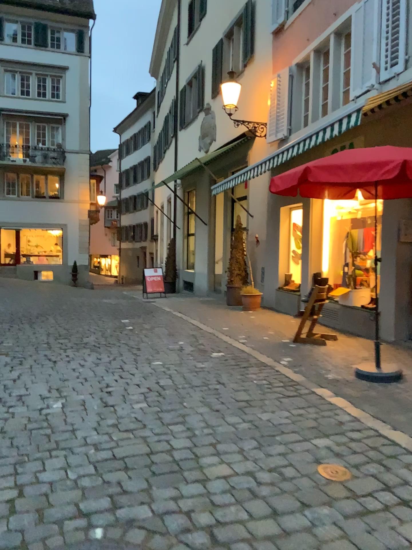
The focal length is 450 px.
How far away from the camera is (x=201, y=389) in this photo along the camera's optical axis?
4.06 meters

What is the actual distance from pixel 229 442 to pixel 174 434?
38 cm

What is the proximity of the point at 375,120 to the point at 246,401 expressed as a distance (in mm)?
2708

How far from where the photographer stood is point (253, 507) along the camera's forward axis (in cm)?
221

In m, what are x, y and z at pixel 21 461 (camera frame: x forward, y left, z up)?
(2.57, 1.04, -1.09)

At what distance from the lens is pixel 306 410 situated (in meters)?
3.56

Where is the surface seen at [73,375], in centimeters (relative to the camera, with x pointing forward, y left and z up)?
(433, 126, -102)

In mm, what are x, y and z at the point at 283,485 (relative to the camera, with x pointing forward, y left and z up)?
(2422, -416, -1152)

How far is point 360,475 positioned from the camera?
8.45 feet

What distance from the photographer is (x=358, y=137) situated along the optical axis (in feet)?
14.0

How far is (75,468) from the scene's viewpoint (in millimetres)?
2502

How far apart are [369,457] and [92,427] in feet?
5.89

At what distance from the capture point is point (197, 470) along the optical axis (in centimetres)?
253

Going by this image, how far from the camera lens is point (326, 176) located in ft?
12.4

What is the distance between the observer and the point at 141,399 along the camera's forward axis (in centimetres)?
372

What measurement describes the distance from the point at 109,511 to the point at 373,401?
8.00 feet
